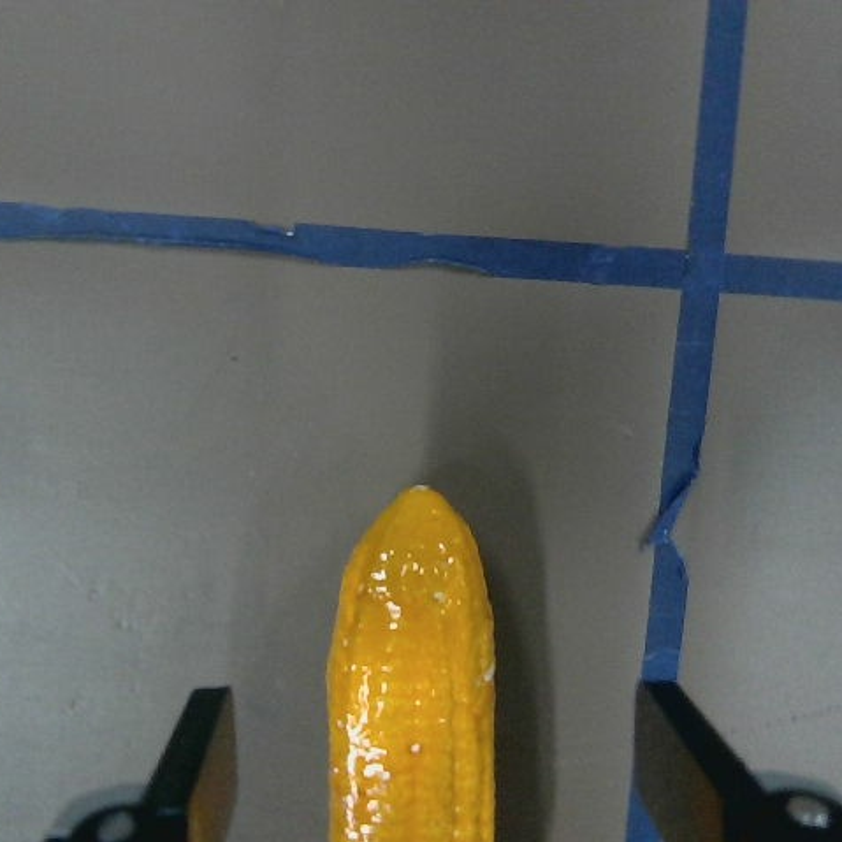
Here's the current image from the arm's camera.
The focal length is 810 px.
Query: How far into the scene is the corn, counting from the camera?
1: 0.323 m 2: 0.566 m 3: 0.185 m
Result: 3
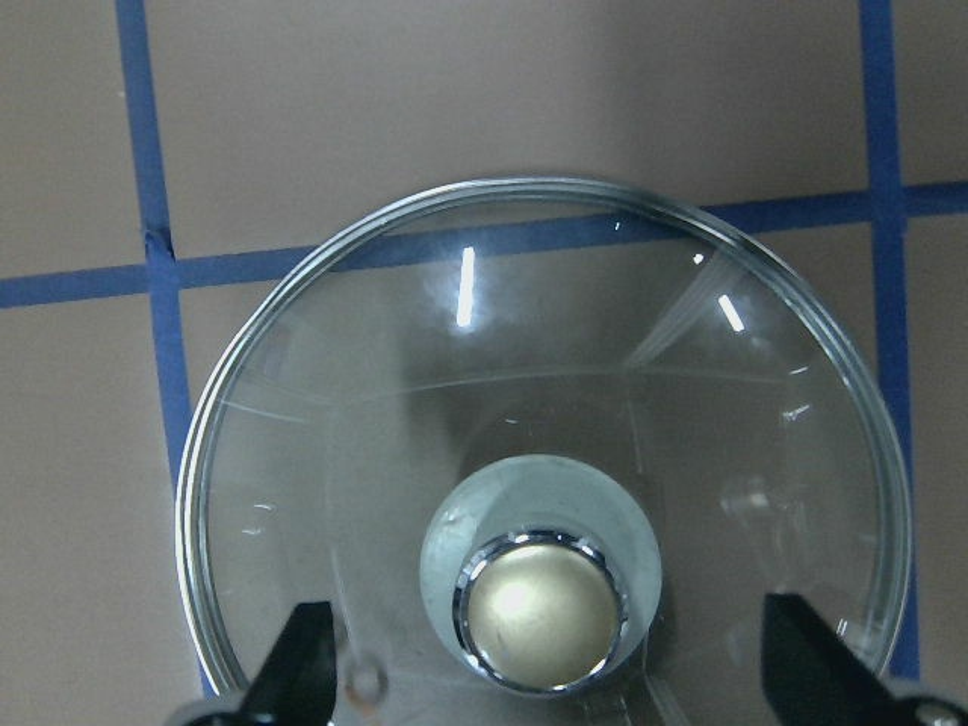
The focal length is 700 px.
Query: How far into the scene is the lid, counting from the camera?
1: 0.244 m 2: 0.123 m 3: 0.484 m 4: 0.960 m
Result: 1
